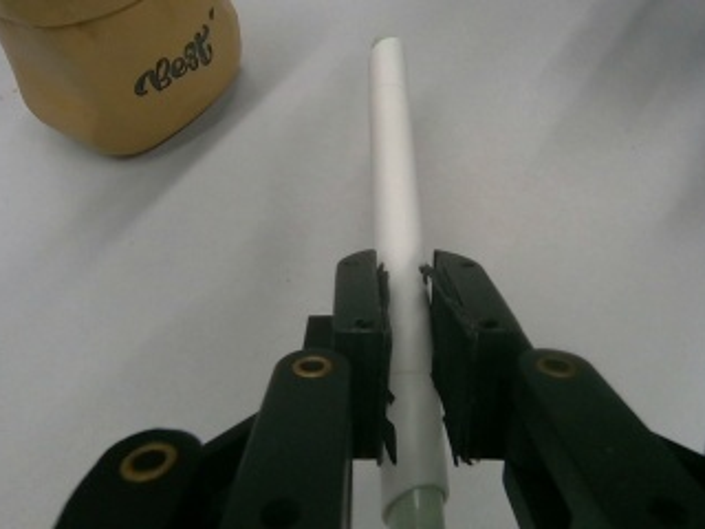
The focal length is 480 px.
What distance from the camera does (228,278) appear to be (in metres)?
0.17

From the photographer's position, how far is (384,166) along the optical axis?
109mm

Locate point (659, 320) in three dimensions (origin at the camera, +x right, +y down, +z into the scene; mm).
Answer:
(111, 20, 171)

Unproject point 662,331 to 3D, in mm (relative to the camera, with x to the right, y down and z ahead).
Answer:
(111, 24, 169)

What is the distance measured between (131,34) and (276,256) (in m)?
0.08

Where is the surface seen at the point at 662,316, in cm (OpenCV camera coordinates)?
(11.2, 1.9, 17.2)

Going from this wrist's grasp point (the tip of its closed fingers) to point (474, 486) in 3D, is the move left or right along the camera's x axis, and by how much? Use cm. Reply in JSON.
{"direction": "right", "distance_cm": 2.8}

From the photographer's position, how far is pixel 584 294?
6.85 inches

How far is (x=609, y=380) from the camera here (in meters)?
0.16

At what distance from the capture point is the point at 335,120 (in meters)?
0.20

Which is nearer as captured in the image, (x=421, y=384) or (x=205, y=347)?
(x=421, y=384)

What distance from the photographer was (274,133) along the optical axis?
0.20m

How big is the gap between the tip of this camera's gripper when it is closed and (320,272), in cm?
6.5

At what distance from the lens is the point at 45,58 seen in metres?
0.14

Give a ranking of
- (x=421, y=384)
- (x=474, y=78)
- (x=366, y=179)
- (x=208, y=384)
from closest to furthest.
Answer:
(x=421, y=384), (x=208, y=384), (x=366, y=179), (x=474, y=78)

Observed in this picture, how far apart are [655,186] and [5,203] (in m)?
0.26

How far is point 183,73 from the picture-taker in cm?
16.9

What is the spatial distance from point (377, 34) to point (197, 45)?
8.9 cm

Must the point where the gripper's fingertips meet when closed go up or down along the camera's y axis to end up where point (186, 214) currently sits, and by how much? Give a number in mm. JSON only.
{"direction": "up", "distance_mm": 26}

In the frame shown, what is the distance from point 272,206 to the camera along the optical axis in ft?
0.60

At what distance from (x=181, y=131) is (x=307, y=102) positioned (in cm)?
5.3

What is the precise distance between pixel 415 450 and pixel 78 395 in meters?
0.13

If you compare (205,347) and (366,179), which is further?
(366,179)

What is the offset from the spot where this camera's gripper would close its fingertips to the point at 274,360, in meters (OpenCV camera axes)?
(-0.037, 0.025, 0.049)

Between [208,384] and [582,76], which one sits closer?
[208,384]

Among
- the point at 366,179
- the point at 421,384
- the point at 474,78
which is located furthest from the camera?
the point at 474,78

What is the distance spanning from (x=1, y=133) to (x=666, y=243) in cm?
26.8
